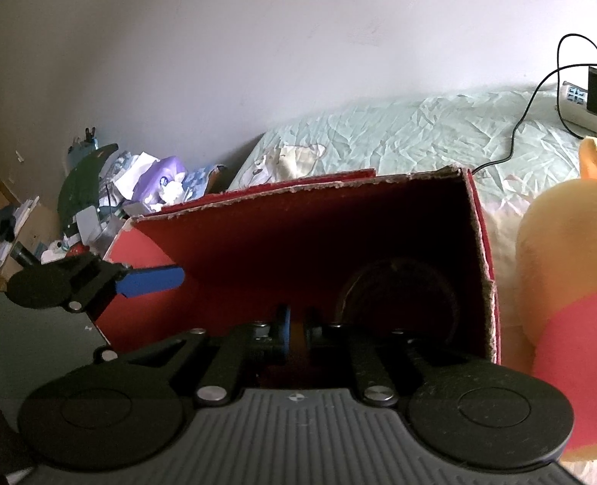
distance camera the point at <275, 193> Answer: Around 173 millimeters.
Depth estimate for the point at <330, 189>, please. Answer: Close to 158 millimeters.
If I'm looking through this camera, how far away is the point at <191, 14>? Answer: Approximately 389 millimeters.
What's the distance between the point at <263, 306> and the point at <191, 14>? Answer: About 544 millimeters, straight-line.
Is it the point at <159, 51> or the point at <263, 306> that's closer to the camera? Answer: The point at <263, 306> is nearer the lens.
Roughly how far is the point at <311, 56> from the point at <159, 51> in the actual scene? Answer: Straight line: 340 millimeters.
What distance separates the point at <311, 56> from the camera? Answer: That's 430 millimeters.
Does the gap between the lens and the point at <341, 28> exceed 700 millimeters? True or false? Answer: false
